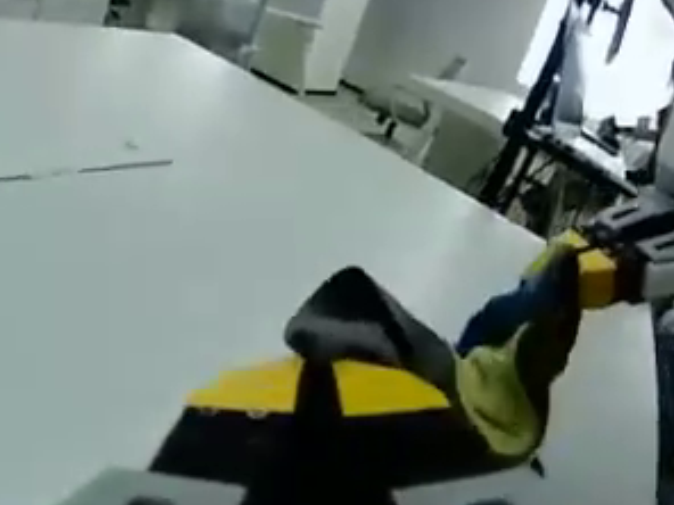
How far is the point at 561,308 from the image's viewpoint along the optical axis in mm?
226

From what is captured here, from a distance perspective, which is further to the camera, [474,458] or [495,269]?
[495,269]

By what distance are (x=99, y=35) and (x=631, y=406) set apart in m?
1.084

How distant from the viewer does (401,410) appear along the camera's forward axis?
0.100 metres

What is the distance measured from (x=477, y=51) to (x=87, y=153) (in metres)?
5.020

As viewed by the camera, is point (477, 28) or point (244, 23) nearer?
point (244, 23)

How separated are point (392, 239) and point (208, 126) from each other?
0.985 ft

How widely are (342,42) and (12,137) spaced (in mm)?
4573

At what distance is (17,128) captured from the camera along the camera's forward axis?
1.356 ft

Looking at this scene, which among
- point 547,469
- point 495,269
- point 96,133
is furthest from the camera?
point 495,269

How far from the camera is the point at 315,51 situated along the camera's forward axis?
166.65 inches

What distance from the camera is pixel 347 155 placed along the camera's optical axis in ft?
2.427

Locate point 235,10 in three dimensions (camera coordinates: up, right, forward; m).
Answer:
(1.388, -0.586, 2.481)

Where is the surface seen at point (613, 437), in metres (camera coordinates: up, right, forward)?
(-0.176, 0.242, 0.353)

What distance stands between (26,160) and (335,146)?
0.491 m

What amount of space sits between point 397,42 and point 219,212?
5.192 m

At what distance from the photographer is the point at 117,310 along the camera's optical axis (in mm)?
292

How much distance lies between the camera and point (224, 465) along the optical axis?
0.267ft

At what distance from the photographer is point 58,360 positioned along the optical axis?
237 mm

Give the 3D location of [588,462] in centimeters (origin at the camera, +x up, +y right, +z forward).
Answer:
(-17.7, 19.7, 31.9)

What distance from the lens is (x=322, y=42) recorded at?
4247mm

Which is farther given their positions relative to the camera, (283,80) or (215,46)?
(283,80)

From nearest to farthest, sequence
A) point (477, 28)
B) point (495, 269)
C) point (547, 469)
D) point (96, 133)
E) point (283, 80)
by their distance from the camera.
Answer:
1. point (547, 469)
2. point (96, 133)
3. point (495, 269)
4. point (283, 80)
5. point (477, 28)
